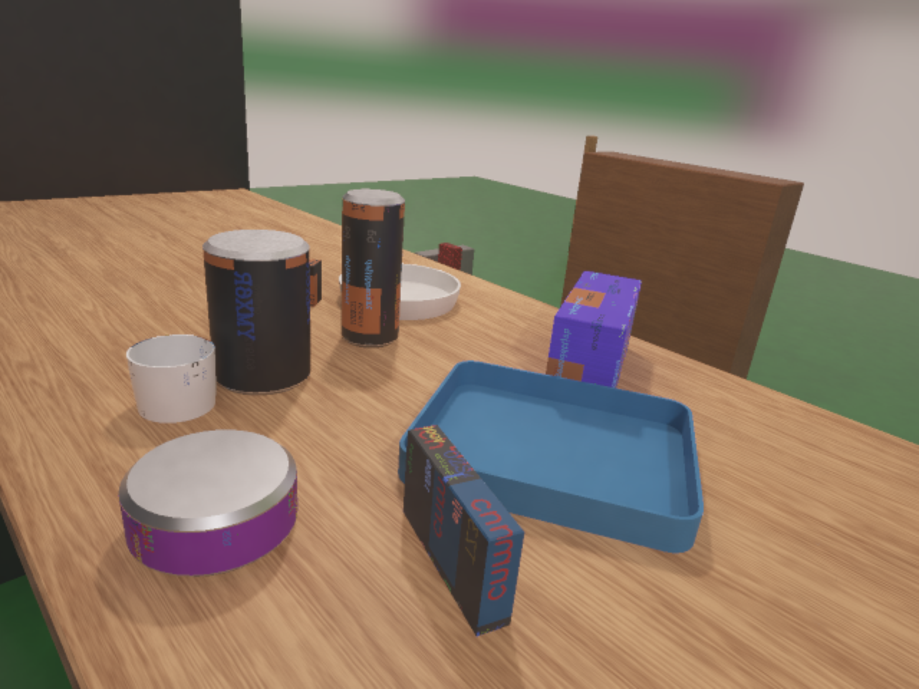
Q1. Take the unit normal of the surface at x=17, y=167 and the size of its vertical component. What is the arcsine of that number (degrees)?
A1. ~0 degrees

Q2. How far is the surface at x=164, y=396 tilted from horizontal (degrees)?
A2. ~87 degrees

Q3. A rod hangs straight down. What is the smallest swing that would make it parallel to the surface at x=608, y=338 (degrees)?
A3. ~0 degrees

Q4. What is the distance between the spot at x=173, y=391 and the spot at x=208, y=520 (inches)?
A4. ~6 in

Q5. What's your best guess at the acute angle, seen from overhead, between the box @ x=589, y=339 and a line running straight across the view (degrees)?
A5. ~70 degrees

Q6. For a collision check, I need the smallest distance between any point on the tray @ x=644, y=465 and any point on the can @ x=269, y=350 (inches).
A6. ~4 in

